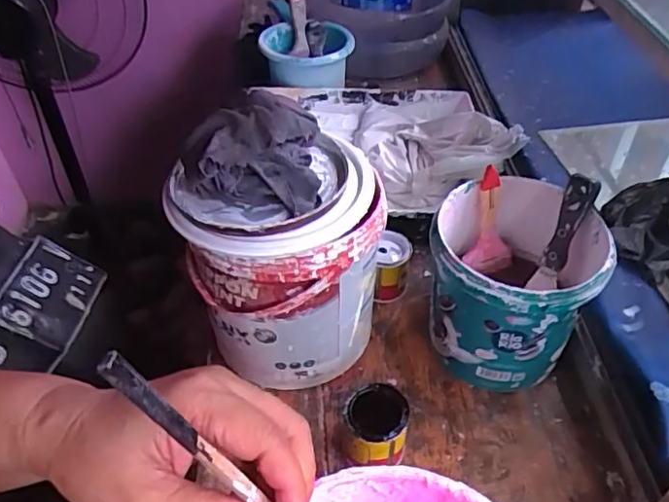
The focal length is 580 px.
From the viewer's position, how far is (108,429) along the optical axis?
26.9 cm

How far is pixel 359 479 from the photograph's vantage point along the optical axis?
344 millimetres

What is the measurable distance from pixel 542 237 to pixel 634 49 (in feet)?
1.648

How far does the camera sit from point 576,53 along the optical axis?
3.276 feet

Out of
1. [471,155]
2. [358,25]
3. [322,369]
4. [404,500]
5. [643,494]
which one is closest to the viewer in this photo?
[404,500]

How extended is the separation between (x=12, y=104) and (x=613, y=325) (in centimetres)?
131.1

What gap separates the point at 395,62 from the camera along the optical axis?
1012 millimetres

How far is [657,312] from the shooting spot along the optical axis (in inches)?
23.98

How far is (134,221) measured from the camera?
4.847 ft

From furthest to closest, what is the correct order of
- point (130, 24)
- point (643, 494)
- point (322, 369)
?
point (130, 24) > point (322, 369) > point (643, 494)

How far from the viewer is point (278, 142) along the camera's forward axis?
0.474 meters

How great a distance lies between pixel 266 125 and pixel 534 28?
84.5cm

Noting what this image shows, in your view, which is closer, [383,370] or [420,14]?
[383,370]

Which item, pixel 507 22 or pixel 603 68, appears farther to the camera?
pixel 507 22

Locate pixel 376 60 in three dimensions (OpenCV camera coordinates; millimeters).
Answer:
(75, -333, 1008)

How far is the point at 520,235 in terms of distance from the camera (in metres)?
0.632

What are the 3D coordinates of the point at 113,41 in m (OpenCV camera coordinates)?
(-0.477, -0.455, 1.285)

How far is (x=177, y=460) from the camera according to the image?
10.75 inches

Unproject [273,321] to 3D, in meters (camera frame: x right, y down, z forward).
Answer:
(-0.053, 0.062, 0.519)

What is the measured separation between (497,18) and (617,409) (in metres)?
0.846

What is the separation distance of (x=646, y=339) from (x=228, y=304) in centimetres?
41.0

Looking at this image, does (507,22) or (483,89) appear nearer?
(483,89)

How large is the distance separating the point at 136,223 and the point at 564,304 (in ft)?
3.966
